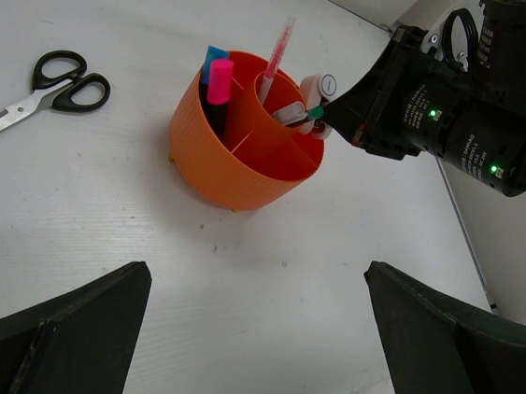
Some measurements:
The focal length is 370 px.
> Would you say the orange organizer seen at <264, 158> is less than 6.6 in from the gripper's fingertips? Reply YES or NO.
NO
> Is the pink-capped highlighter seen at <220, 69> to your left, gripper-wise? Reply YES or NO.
YES
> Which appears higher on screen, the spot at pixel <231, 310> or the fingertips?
The fingertips are higher in the frame.
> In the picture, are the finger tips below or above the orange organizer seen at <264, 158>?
The finger tips appear below the orange organizer seen at <264, 158> in the picture.
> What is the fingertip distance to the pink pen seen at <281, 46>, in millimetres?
Distance is 242 mm.
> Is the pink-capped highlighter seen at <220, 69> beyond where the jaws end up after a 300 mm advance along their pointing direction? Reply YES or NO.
NO
